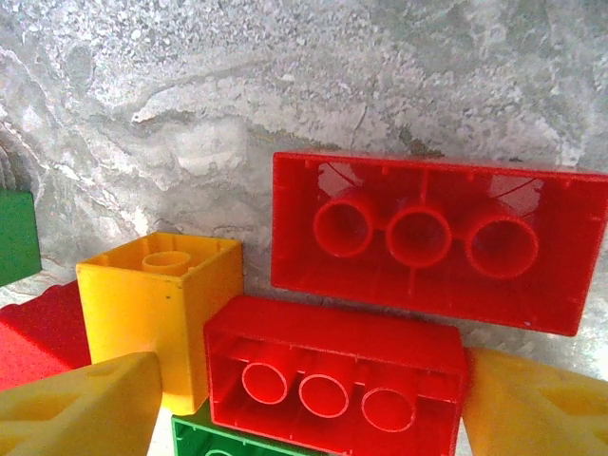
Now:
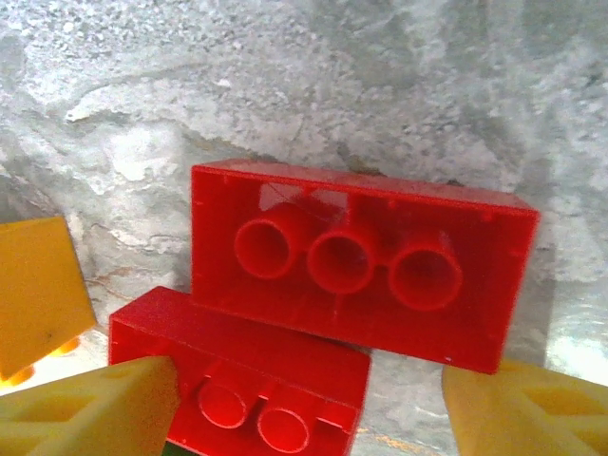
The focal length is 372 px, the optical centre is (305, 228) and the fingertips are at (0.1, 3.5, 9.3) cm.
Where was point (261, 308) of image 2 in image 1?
[341, 285]
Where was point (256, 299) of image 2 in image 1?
[334, 278]
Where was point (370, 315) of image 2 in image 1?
[448, 285]
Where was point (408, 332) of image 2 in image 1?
[488, 298]
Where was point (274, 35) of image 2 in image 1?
[336, 30]
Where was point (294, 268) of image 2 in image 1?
[370, 245]
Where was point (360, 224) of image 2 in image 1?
[435, 200]
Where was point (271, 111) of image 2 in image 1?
[334, 102]
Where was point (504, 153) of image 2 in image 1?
[566, 129]
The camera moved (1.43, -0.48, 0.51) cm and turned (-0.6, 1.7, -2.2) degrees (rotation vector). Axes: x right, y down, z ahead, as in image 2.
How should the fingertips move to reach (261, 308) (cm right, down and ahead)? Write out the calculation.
In image 1: (341, 285)
Lens distortion: small
Corrected for the turn = (341, 285) rotated by (0.6, -1.7, 2.2) degrees = (328, 282)
Disparity in x = 328 − 261 = 67 px
Pixels from centre = 328 − 305 = 23 px
Depth = (focal length × move right − pixels from centre × move ahead) ÷ disparity = (372 × 1.43 − 23 × 0.51) ÷ 67 = (531.96 − 11.73) ÷ 67 = 520.23 ÷ 67 = 7.8 cm
Right of the camera = (x − centre x) × depth ÷ focal length = (261 − 305) × 7.8 ÷ 372 = -0.9 cm
Down from the camera = (y − centre y) × depth ÷ focal length = (308 − 228) × 7.8 ÷ 372 = 1.7 cm
From the fingertips = (right, down, depth) − fingertips = (-0.9, 1.7, 7.8) − (0.1, 3.5, 9.3) = (-1.0, -1.8, -1.5) cm
Is that point where the fingertips would close? no
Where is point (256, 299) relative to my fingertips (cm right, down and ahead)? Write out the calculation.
In image 1: (334, 278)
Lens distortion: small
Corrected for the turn = (334, 278) rotated by (0.6, -1.7, 2.2) degrees = (321, 275)
Disparity in x = 321 − 256 = 65 px
Pixels from centre = 321 − 305 = 16 px
Depth = (focal length × move right − pixels from centre × move ahead) ÷ disparity = (372 × 1.43 − 16 × 0.51) ÷ 65 = (531.96 − 8.16) ÷ 65 = 523.8 ÷ 65 = 8.1 cm
Right of the camera = (x − centre x) × depth ÷ focal length = (256 − 305) × 8.1 ÷ 372 = -1.1 cm
Down from the camera = (y − centre y) × depth ÷ focal length = (299 − 228) × 8.1 ÷ 372 = 1.5 cm
From the fingertips = (right, down, depth) − fingertips = (-1.1, 1.5, 8.1) − (0.1, 3.5, 9.3) = (-1.2, -2.0, -1.2) cm
Is that point where the fingertips would close? no
